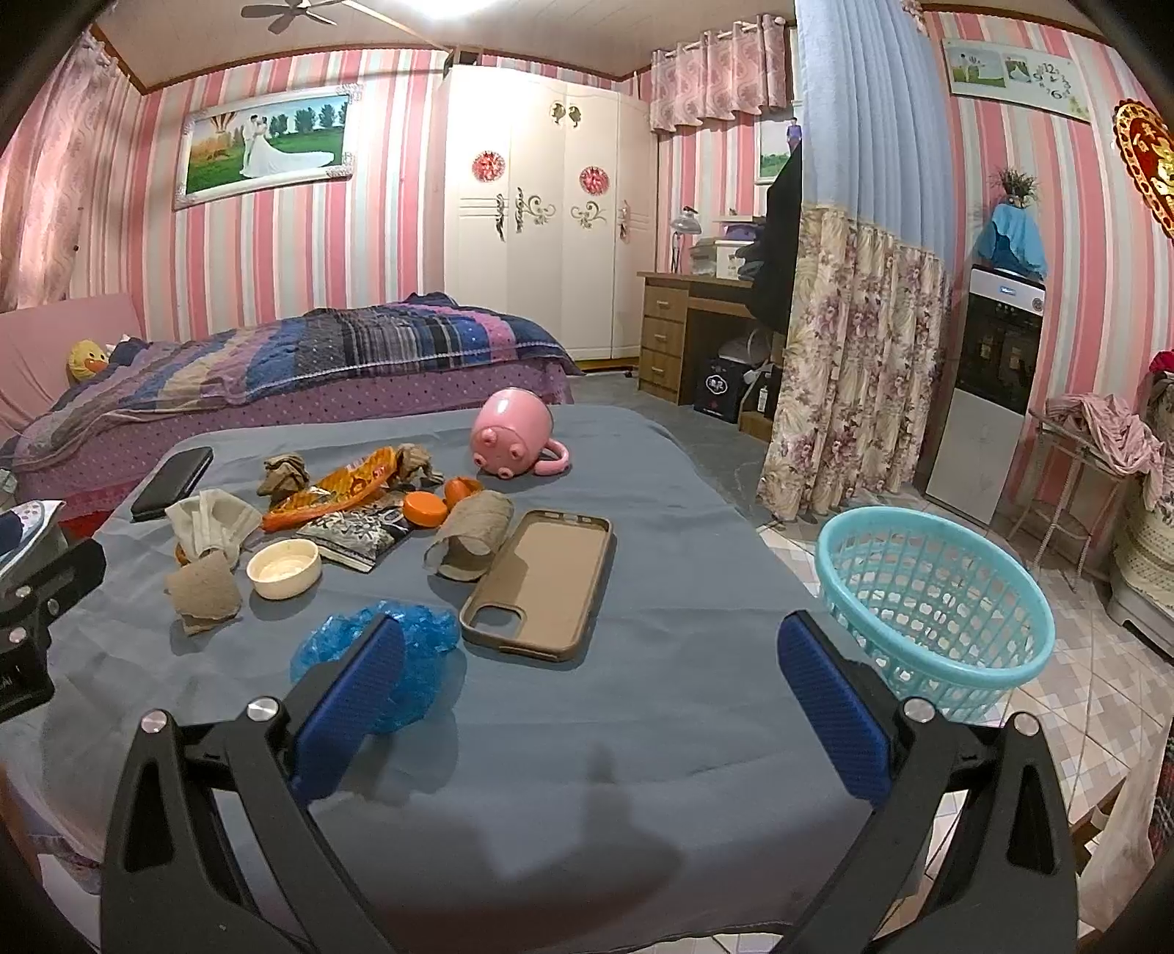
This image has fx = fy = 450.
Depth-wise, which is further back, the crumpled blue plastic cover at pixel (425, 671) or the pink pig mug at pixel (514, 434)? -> the pink pig mug
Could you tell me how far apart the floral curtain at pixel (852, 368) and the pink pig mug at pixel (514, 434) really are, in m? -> 1.120 m
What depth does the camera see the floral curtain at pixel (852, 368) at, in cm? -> 111.7 cm
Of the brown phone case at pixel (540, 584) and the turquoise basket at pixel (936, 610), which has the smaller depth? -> the brown phone case
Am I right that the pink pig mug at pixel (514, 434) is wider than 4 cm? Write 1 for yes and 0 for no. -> 1
